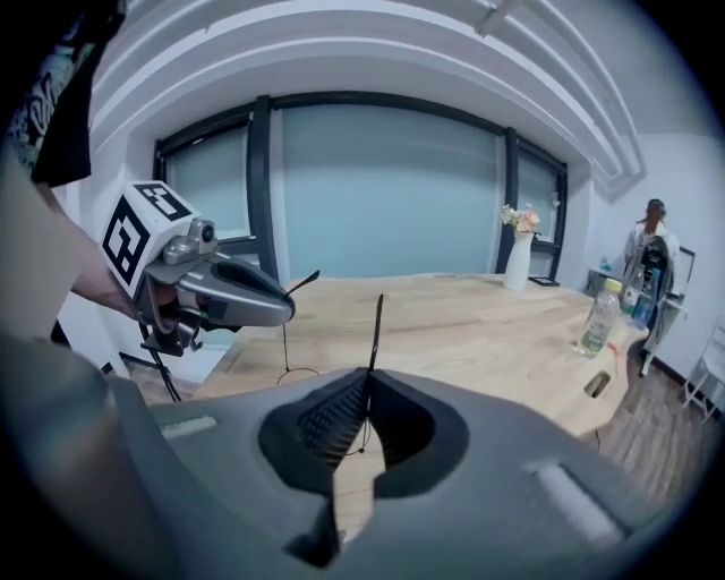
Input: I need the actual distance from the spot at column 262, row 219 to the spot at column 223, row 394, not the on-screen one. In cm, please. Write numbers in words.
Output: ninety-three centimetres
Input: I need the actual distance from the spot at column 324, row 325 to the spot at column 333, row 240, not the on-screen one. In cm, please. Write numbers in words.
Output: seventy-four centimetres
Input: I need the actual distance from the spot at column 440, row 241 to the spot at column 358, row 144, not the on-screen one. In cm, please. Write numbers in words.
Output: eighty centimetres
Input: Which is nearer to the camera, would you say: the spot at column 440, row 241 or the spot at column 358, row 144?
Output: the spot at column 358, row 144
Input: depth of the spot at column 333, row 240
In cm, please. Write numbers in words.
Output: one hundred three centimetres
